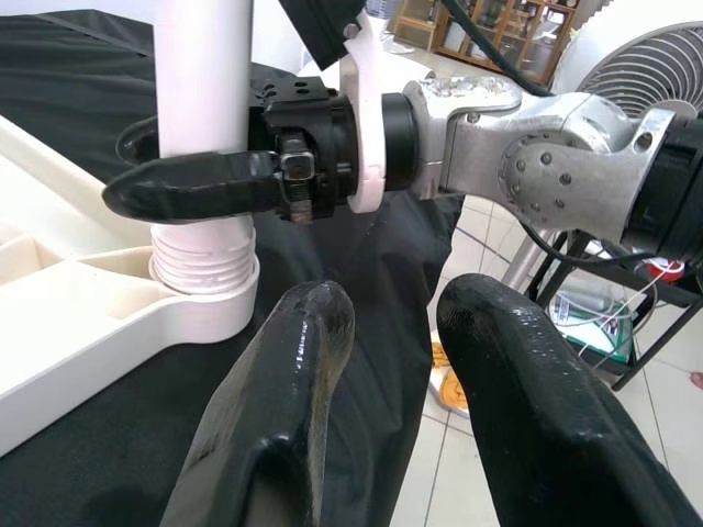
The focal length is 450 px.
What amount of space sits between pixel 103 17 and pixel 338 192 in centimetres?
61.3

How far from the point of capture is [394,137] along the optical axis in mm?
208

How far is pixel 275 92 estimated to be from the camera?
0.679 ft

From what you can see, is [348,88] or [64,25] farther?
[64,25]

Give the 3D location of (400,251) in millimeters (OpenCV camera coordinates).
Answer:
(31, -8, 335)

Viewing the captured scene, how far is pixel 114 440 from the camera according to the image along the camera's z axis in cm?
18.8

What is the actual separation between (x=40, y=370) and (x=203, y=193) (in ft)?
0.307

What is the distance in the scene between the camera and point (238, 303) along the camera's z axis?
9.08 inches

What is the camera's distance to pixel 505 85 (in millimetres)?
211

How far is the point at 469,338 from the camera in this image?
84 mm

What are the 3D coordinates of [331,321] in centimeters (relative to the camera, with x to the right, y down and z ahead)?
(-0.5, 1.1, 8.8)

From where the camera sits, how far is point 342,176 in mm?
202

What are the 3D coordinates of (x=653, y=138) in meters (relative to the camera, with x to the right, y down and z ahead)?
(0.115, -0.048, 0.174)

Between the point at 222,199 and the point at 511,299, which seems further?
the point at 222,199

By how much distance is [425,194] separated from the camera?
0.764 feet

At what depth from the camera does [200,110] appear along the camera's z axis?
17.7cm

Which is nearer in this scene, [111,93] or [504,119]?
[504,119]

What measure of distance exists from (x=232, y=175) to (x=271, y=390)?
0.438 ft

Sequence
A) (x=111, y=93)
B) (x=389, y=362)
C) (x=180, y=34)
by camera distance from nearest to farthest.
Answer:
(x=180, y=34)
(x=389, y=362)
(x=111, y=93)

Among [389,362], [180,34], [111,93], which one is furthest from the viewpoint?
[111,93]

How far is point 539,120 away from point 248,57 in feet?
0.408

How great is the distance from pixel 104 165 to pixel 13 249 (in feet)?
0.434

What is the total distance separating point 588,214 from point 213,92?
0.538 feet
